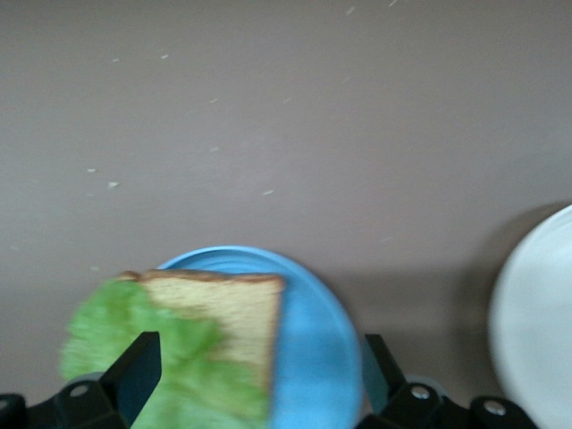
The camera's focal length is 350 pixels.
[request] How far are the tips of the gripper jaws from the blue plate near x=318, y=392?
[reply] Approximately 13.6 centimetres.
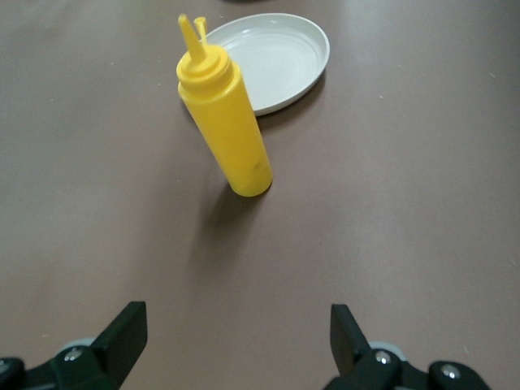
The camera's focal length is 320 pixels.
[request] How far are the tips of the gripper jaws from the yellow bottle?
[reply] Approximately 14.0 centimetres.
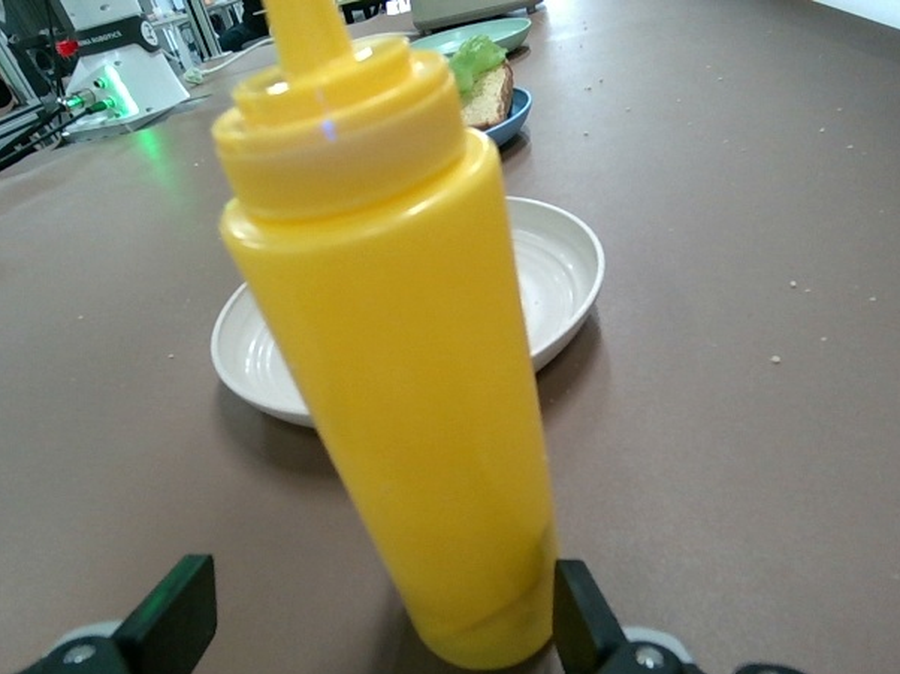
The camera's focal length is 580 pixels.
[request] How far are the tips of the gripper jaws from the blue plate near x=509, y=127?
[reply] Approximately 40.3 centimetres.
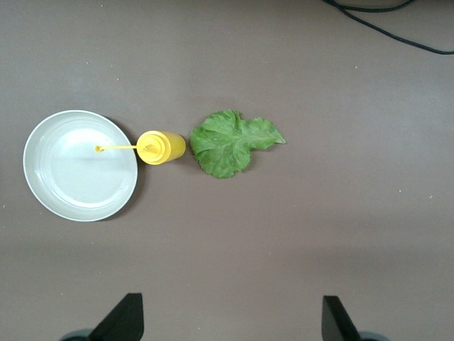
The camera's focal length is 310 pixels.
[request] How far are the tips of the gripper jaws from the leaf?
[reply] Approximately 41.8 centimetres.
